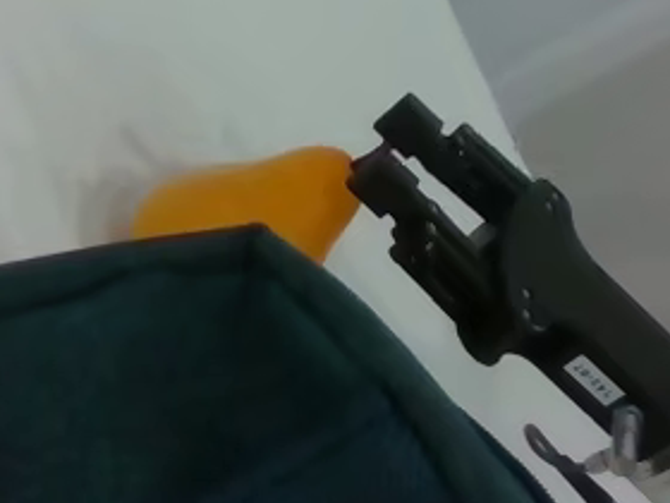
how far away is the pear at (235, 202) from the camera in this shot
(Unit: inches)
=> 19in
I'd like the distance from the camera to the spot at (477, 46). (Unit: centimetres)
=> 130cm
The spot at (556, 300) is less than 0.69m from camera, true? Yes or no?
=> yes
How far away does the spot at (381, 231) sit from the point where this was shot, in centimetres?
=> 71cm
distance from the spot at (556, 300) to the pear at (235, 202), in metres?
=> 0.11m
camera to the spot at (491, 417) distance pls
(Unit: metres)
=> 0.73m
